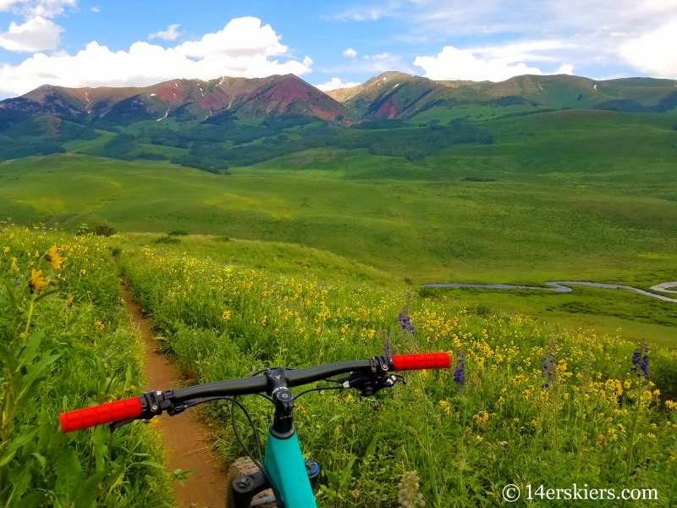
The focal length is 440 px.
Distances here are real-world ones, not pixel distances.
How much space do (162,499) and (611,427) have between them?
15.1 ft

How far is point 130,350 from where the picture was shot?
5.86 m

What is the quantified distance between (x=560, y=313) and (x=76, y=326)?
48.0 m

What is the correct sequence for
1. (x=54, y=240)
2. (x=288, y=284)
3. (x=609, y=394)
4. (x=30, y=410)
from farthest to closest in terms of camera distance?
(x=288, y=284), (x=54, y=240), (x=609, y=394), (x=30, y=410)

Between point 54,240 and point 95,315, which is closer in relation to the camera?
point 95,315

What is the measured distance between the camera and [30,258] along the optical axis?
340 inches

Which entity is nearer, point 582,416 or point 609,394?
point 582,416

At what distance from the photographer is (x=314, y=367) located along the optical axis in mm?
2209

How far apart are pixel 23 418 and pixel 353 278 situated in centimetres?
3434

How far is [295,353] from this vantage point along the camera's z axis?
6.50 meters

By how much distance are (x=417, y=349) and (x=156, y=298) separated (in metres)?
6.74

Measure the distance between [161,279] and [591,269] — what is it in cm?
8080

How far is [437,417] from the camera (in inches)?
170

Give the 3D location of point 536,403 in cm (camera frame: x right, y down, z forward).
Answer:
(224, 169, 498)

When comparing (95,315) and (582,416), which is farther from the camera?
(95,315)

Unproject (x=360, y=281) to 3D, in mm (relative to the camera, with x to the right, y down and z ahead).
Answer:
(1834, 2249, 36031)

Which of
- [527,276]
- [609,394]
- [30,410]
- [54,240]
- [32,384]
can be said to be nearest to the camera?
[32,384]

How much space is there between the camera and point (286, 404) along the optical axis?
73.2 inches

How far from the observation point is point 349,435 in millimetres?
4391

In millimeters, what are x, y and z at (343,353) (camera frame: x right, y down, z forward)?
(71, 1525, 6758)

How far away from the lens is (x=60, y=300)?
6.14 m

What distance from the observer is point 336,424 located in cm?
448

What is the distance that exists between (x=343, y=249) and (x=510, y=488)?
74.7 meters
